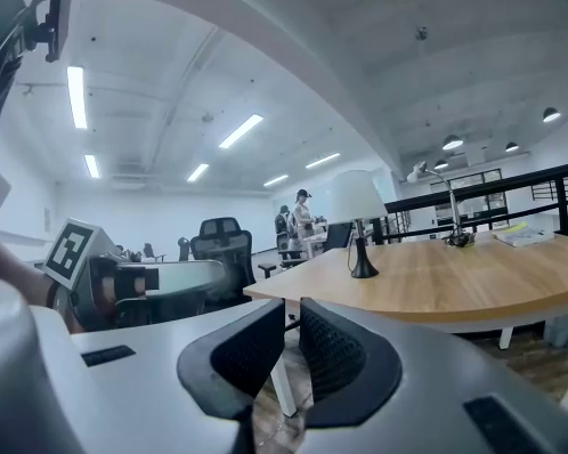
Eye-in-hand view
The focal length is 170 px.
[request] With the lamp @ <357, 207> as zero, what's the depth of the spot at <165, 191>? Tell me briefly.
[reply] Approximately 4.65 meters.
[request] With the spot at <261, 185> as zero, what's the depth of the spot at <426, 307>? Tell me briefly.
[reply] Approximately -6.40 meters.
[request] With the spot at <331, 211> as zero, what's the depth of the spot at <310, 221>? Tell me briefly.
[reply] Approximately 2.45 meters.
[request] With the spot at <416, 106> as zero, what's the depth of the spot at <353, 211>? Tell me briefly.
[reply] Approximately -2.56 meters.
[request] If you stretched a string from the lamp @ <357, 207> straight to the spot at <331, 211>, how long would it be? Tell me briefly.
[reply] I'd say 0.10 meters.
